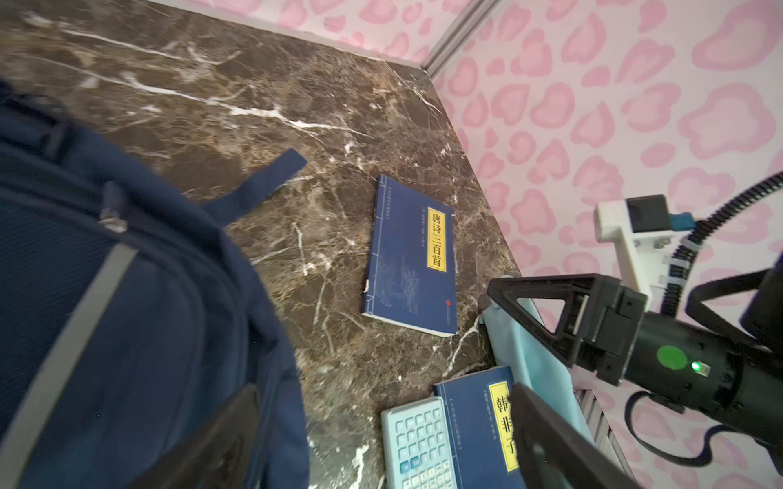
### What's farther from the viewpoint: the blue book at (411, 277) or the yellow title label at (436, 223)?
The yellow title label

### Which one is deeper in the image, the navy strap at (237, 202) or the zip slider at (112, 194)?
The navy strap

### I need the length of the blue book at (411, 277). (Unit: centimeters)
18.8 cm

